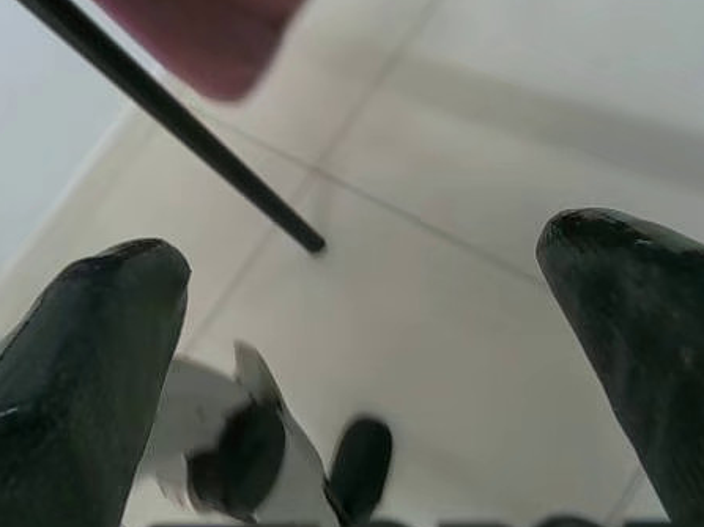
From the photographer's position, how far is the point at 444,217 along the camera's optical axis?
84.9 centimetres

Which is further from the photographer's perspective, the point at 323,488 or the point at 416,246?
the point at 416,246

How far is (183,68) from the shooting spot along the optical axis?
0.53 m

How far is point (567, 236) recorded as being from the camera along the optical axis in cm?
9.8

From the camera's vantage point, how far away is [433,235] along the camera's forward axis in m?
0.85

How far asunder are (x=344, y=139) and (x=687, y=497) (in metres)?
0.90

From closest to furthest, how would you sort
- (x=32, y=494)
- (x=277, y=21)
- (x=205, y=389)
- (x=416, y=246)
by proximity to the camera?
(x=32, y=494) < (x=205, y=389) < (x=277, y=21) < (x=416, y=246)

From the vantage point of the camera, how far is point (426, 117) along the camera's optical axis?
36.06 inches

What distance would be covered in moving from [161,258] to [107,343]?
24mm

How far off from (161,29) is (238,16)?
0.221 feet

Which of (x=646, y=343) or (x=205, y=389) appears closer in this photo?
(x=646, y=343)

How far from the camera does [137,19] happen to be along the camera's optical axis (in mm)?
471

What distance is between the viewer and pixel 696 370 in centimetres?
7.1

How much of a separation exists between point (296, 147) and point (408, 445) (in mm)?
477

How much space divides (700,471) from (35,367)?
0.235ft

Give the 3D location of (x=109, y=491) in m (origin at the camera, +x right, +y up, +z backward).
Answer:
(-0.028, -0.026, -0.074)

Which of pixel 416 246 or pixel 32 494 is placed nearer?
pixel 32 494

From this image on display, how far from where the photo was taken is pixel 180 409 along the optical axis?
396mm

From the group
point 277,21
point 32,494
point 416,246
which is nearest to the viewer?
point 32,494

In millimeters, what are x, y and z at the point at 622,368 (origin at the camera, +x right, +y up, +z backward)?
(35, -14, -86)

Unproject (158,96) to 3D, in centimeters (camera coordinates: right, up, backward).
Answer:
(-17.3, 14.9, -55.2)

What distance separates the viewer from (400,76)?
3.146 ft

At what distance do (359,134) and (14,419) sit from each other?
90.9 cm
